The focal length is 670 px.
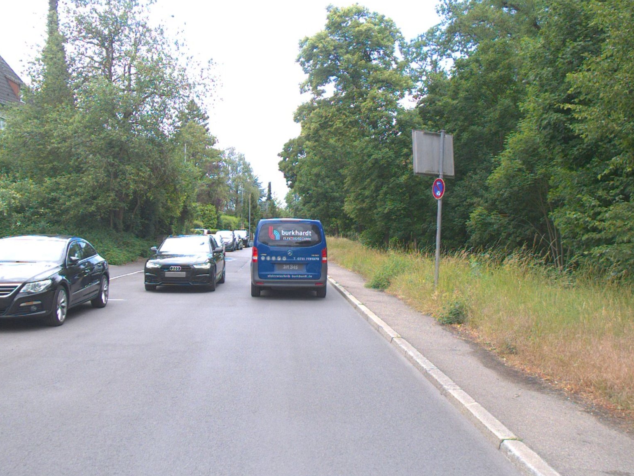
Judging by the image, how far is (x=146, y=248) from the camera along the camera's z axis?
35.3 m

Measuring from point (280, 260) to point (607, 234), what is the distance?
7.53 m

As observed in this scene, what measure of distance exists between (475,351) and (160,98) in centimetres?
2600

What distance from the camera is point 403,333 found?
9.97 meters

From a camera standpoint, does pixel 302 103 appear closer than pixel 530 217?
No

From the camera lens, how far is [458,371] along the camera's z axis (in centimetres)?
733

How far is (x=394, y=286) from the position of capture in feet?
54.4

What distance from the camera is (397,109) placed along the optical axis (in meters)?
39.4

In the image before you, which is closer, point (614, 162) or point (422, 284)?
point (614, 162)

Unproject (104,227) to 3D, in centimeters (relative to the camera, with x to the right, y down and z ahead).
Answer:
(-1017, -50, 3163)

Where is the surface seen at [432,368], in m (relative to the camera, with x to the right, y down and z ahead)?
(1.28, 1.38, 7.45)

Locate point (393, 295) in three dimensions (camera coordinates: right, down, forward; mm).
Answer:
(1912, 1380, 16680)

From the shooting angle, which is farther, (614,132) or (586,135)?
(586,135)

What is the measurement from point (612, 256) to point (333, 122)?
29.8m

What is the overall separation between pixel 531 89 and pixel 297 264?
11.6 metres

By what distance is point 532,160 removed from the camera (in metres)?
29.3

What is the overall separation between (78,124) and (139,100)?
11.2 feet

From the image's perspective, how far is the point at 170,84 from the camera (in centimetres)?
3207

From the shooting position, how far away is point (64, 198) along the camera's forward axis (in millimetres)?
28797

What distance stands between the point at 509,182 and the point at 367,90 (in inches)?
448

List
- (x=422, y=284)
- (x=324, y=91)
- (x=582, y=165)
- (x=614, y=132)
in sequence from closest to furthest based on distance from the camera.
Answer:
(x=614, y=132)
(x=422, y=284)
(x=582, y=165)
(x=324, y=91)

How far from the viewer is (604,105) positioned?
383 inches

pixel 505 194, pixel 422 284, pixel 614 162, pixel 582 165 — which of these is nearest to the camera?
pixel 614 162
